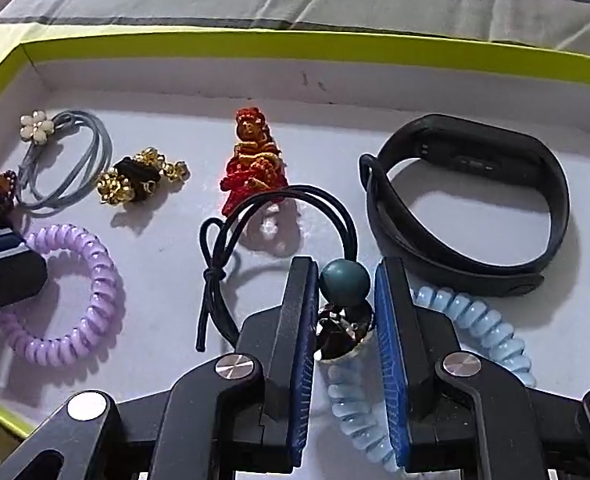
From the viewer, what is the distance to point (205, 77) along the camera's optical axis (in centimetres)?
18.9

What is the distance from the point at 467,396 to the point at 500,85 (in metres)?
0.118

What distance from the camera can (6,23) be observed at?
28.9cm

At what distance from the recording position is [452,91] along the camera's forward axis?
0.159 m

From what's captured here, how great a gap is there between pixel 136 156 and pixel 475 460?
151mm

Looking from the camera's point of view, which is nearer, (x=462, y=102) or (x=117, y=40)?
(x=462, y=102)

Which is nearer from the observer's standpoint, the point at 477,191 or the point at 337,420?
the point at 337,420

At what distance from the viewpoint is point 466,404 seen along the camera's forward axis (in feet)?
0.241

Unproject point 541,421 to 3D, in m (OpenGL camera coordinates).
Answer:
(0.039, -0.032, -0.069)

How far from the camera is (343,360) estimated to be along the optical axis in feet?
0.418

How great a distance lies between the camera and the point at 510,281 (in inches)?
4.88

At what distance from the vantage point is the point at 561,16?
0.184 meters

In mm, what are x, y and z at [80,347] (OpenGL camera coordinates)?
(-71, -38, -147)

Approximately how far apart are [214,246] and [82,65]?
125 millimetres

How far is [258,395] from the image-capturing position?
80mm

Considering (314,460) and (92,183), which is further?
(92,183)

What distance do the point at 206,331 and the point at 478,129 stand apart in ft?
0.347

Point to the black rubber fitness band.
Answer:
[467, 207]
